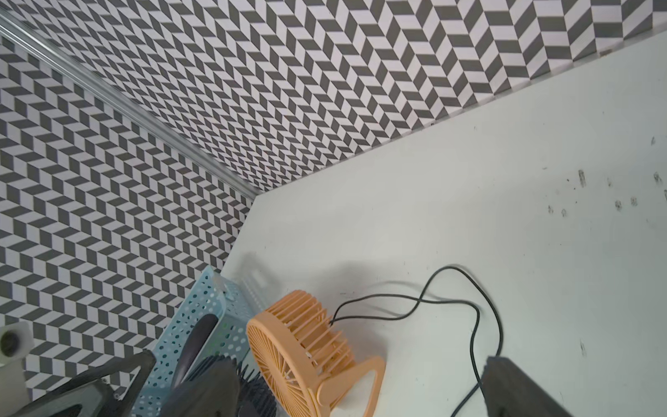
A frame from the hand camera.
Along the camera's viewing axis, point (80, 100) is 63.0cm out.
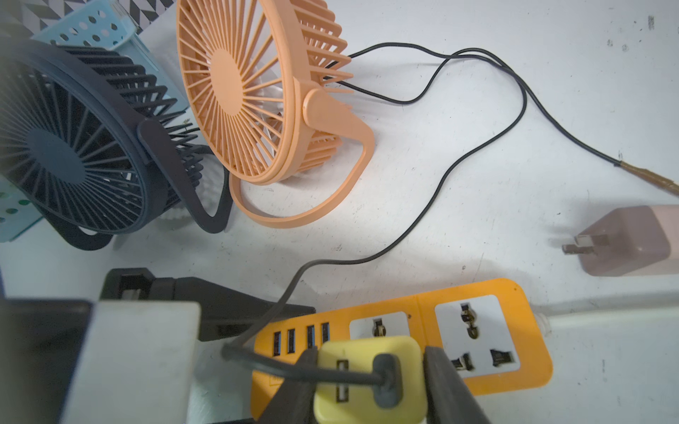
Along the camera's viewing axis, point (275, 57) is 12.9cm out.
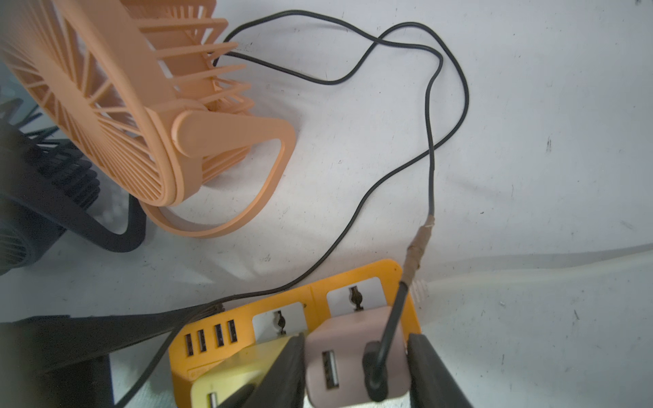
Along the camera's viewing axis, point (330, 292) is 14.4cm out.
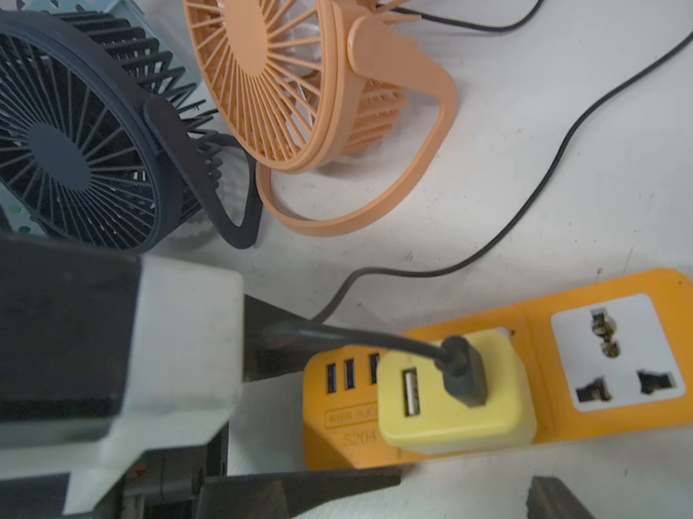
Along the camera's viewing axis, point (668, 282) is 11.9cm out.
